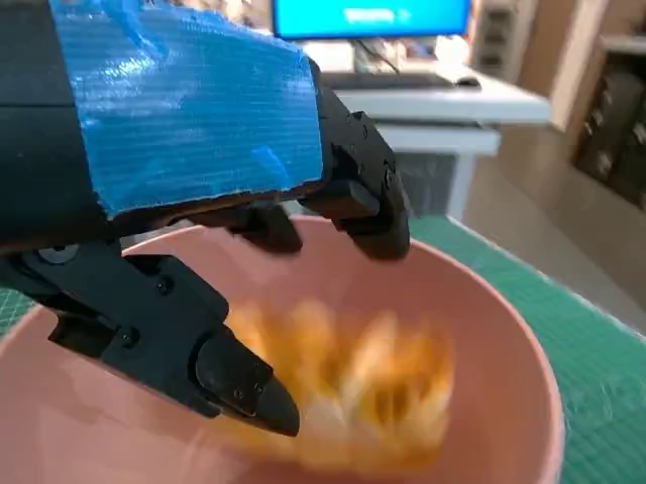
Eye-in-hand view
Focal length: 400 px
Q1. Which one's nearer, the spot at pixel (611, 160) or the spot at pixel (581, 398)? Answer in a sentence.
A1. The spot at pixel (581, 398) is nearer the lens.

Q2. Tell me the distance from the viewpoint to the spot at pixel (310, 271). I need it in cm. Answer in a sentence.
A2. It's 24 cm away.

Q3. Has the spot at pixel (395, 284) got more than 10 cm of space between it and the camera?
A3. Yes.

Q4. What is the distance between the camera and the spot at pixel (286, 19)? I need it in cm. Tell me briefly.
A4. Roughly 92 cm.

